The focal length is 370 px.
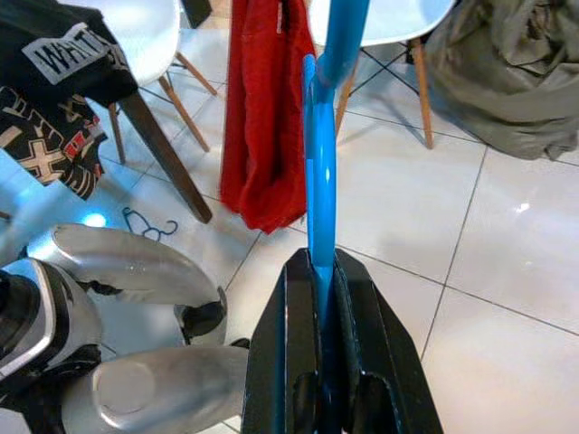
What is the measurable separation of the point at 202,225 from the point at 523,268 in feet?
3.120

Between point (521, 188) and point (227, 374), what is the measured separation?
102.8 centimetres

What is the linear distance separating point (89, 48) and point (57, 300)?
0.487 meters

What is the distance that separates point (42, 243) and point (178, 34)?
0.903 m

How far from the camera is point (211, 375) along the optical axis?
434 millimetres

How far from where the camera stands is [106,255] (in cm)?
48.5

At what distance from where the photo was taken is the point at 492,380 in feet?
2.756

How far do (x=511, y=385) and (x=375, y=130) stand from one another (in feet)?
2.758

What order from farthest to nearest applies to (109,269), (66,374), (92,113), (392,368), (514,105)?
1. (514,105)
2. (92,113)
3. (109,269)
4. (66,374)
5. (392,368)

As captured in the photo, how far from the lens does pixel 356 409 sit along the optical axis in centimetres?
6.6

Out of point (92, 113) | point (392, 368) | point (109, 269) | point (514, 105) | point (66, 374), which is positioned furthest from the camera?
point (514, 105)

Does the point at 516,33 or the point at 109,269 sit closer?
the point at 109,269

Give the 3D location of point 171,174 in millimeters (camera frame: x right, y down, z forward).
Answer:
(-333, -101, 1046)

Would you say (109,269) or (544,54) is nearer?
(109,269)

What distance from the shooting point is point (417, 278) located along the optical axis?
98.7cm

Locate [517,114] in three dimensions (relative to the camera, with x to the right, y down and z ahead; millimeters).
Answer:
(657, -273, 1041)

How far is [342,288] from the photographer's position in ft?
0.264

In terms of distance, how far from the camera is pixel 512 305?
921mm

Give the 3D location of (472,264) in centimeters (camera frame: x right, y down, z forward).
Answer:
(50.1, 14.8, 98.7)

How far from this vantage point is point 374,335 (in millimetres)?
70

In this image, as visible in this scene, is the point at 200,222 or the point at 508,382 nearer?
the point at 508,382

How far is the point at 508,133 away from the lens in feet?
3.616
